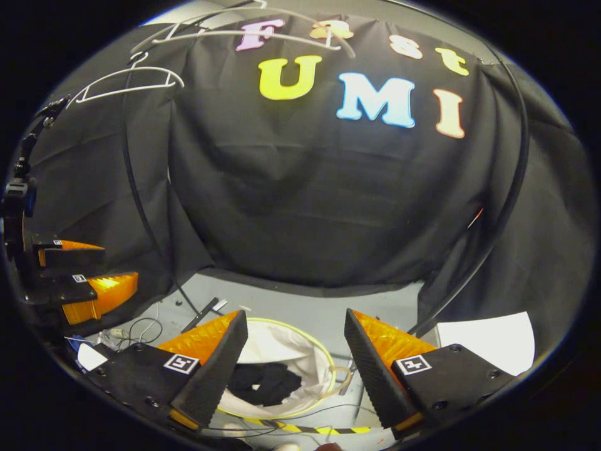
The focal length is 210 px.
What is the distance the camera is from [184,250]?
3.486 feet

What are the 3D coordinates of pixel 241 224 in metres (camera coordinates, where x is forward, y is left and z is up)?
(1.007, 0.304, 0.006)

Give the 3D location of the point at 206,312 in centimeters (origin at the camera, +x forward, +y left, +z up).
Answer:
(85.2, 47.8, -50.4)

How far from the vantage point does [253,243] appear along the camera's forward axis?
1063 millimetres

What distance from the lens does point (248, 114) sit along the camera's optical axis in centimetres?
76.4

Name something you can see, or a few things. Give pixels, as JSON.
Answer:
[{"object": "hamper", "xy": [328, 360]}]

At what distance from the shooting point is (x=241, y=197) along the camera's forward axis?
941 mm

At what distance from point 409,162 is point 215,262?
1.25 metres

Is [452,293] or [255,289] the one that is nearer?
[452,293]

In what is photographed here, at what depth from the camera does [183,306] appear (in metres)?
0.89

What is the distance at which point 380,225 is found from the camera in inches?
38.29

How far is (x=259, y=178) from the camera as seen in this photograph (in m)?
0.90

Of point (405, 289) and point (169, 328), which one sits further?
point (405, 289)

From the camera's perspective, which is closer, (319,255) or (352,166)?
(352,166)

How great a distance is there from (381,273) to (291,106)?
1.14m

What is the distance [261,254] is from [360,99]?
1.03m

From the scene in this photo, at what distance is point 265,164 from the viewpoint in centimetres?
86.5

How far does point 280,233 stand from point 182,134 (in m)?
0.81
